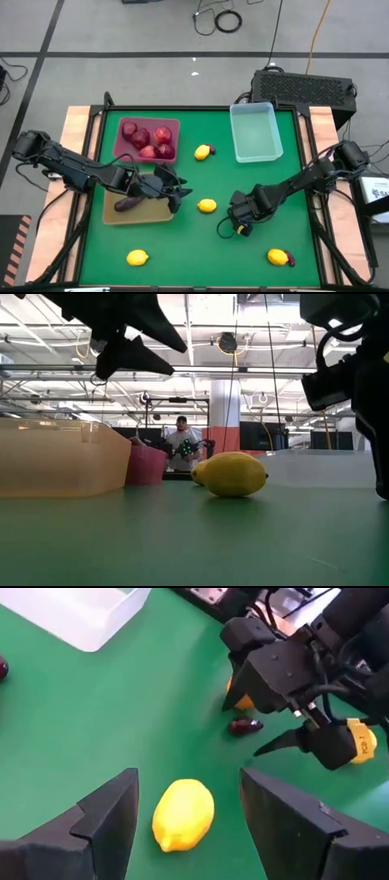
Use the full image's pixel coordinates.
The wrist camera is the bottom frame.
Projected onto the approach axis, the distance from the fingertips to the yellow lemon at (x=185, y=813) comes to 0.10 meters.
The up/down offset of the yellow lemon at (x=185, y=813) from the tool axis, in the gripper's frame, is 0.09 meters down.
